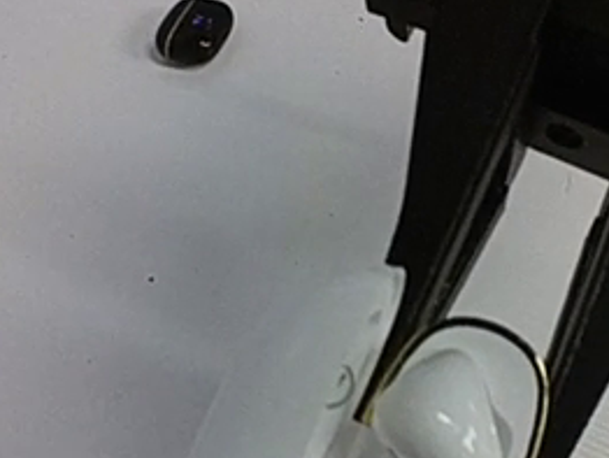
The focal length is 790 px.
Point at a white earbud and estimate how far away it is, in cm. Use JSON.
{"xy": [435, 424], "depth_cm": 9.5}
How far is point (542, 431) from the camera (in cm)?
10.5
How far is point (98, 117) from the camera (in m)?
0.48
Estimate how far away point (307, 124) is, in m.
0.48
